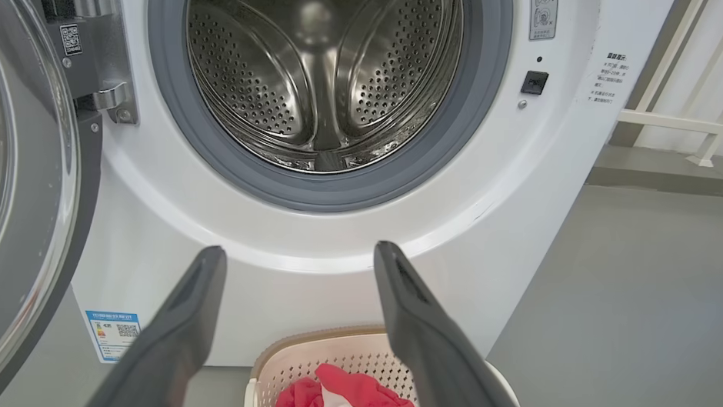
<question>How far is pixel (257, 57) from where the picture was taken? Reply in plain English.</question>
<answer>575 mm, roughly.</answer>
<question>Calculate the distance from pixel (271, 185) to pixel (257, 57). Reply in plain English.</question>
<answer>Close to 291 mm.</answer>
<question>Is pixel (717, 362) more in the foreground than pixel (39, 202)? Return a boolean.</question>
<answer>False</answer>
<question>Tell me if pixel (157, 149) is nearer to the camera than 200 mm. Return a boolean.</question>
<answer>False</answer>
